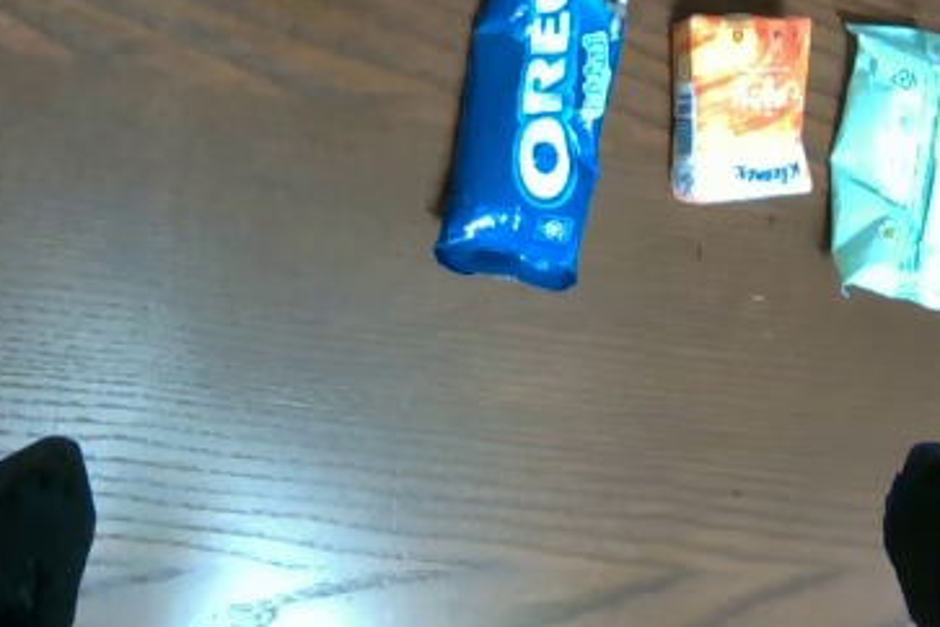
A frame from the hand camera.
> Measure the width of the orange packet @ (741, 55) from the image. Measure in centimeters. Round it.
Something like 5 cm.
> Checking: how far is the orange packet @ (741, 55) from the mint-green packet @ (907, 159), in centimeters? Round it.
9 cm
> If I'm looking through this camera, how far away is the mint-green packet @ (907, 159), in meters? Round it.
It's 0.36 m away.
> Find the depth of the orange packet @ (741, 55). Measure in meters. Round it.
Maybe 0.33 m.
